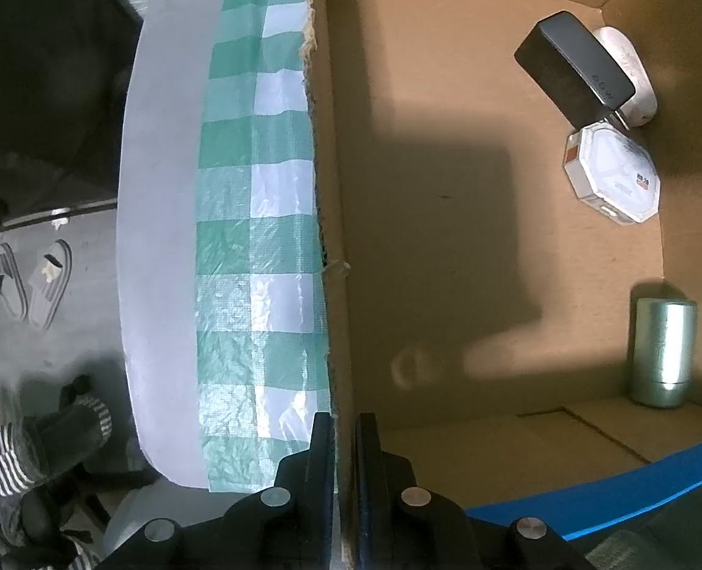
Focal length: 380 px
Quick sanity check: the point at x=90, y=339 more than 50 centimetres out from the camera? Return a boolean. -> True
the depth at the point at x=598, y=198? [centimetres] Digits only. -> 17.2
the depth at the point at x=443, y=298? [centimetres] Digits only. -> 18.9
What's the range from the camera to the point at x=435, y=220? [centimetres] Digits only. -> 18.9
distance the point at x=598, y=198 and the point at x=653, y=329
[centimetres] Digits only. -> 8.2
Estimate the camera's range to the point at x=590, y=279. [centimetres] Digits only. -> 19.0
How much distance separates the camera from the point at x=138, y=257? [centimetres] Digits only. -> 19.0
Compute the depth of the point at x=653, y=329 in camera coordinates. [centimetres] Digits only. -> 16.5
